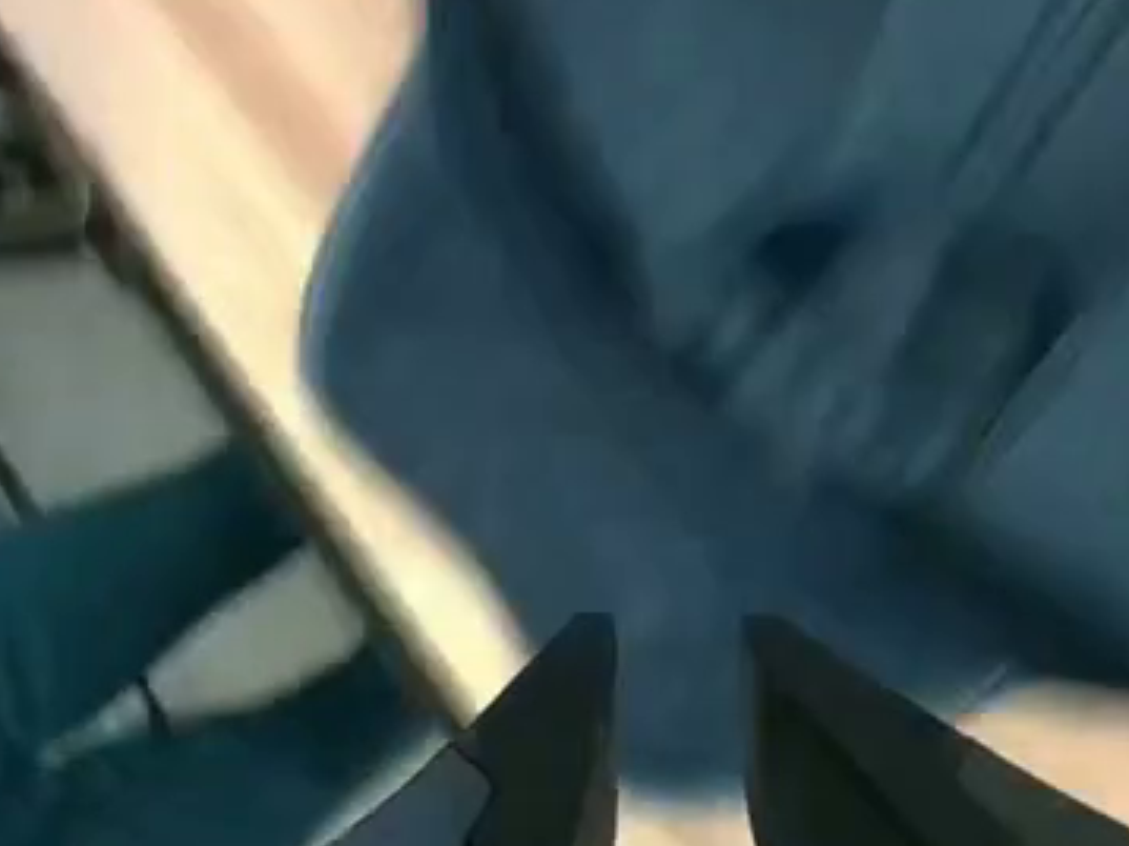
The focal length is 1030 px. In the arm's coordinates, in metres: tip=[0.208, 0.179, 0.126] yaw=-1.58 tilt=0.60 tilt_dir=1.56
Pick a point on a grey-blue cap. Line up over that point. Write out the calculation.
Grey-blue cap: at (919, 307)
Going straight down, the gripper lands at: (1004, 416)
Offset right in the image ~ -0.021 m
Offset up in the image ~ 0.019 m
Image right, in the arm's axes = (cos(yaw), sin(yaw)) = (cos(-1.58), sin(-1.58)) = (-0.009, -1.000)
Image up, in the arm's axes = (-sin(yaw), cos(yaw)) = (1.000, -0.009)
Move = offset right * image right + offset up * image up = -0.021 * (-0.009, -1.000) + 0.019 * (1.000, -0.009) = (0.019, 0.021) m
Target = tip + move = (0.208, 0.179) + (0.019, 0.021) = (0.227, 0.200) m
Length of the move = sqrt(0.019**2 + 0.021**2) = 0.028 m
Lined up to begin with (within 0.02 m)? 0.028 >= 0.02, so no
